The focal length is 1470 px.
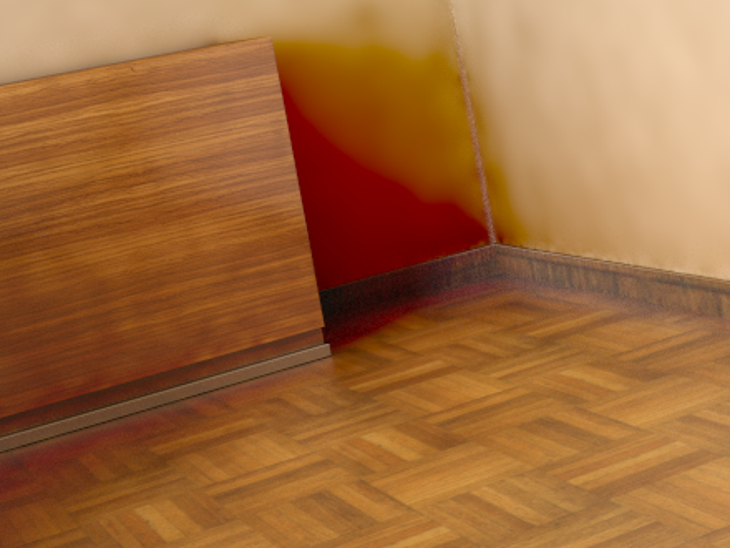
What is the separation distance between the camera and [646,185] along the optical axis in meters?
3.91

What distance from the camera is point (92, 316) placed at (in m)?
3.84

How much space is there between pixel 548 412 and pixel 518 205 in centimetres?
143

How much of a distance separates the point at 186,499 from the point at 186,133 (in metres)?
1.11

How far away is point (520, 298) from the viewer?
4390 mm

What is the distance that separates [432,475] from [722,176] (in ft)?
3.77

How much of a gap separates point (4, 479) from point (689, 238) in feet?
5.85

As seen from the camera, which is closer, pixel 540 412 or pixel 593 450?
pixel 593 450

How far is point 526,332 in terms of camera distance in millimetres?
3966

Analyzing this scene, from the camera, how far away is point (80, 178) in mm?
3787

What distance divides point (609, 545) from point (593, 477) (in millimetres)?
329

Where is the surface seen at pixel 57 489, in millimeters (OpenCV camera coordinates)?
(-684, 469, 3396)

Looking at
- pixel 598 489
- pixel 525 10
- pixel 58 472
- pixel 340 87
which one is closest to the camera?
pixel 598 489

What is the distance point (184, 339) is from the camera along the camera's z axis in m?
3.95

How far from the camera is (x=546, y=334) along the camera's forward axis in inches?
154

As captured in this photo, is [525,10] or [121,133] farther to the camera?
[525,10]

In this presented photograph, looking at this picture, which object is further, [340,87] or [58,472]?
[340,87]

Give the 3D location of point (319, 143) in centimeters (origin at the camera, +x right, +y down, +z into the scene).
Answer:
(-14, -40, 452)

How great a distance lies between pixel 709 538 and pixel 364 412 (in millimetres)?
1224

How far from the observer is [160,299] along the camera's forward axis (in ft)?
12.8

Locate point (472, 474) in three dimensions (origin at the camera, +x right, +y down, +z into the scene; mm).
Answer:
(210, 385, 2960)

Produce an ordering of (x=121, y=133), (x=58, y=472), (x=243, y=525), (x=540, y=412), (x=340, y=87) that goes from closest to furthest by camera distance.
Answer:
1. (x=243, y=525)
2. (x=540, y=412)
3. (x=58, y=472)
4. (x=121, y=133)
5. (x=340, y=87)

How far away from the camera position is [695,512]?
2555 millimetres
